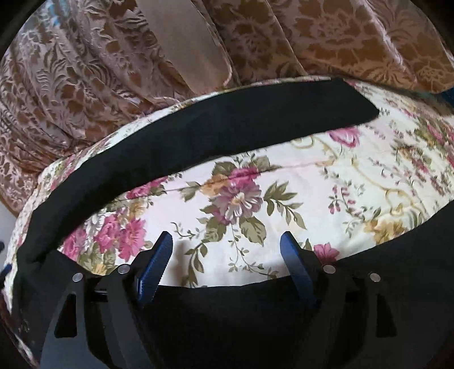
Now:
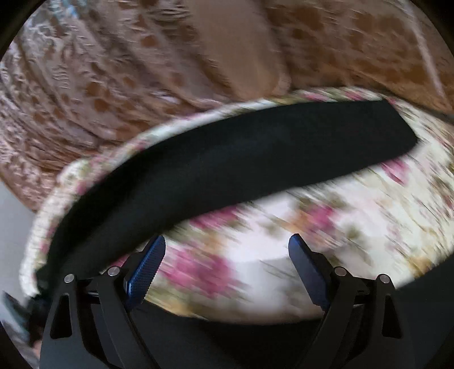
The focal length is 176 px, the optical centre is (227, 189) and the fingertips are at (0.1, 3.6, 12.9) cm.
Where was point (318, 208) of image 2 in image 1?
[239, 172]
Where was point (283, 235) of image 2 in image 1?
[197, 197]
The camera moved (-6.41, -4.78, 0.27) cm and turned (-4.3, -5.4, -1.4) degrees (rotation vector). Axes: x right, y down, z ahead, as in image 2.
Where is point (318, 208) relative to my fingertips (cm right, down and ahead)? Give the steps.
Same point in image 1: (239, 172)
Lens distortion: too large to triangulate
Estimated depth ≈ 15.8 cm
Right of the camera ≈ 9.1 cm
Down from the camera ≈ 1.9 cm
Offset = (right, down, depth) − fingertips = (9.1, 1.9, 15.8) − (0.1, 3.6, 12.9) = (9.0, -1.7, 2.9) cm
If I closed now, would that point be between the fingertips? no
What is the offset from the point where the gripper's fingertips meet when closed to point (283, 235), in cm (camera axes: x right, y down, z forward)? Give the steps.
Same point in image 1: (197, 197)
Lens distortion: small
Without the rotation = (197, 197) rotated by (4.3, 5.4, 1.4) degrees = (214, 183)
Shift in x = 214 − 283 = -69 px
Pixels from centre = 214 − 227 = -13 px
Depth = (focal length × move right − pixels from centre × move ahead) / shift = (176 × (-6.41) − (-13) × 0.27) / (-69) = (-1128.16 − (-3.51)) / (-69) = -1124.65 / (-69) = 16.3 cm
Right of the camera ≈ 5.5 cm
Down from the camera ≈ 4.5 cm
Offset = (right, down, depth) − fingertips = (5.5, 4.5, 16.3) − (0.1, 3.6, 12.9) = (5.4, 0.9, 3.4) cm
If I closed now, would that point be between the fingertips? no
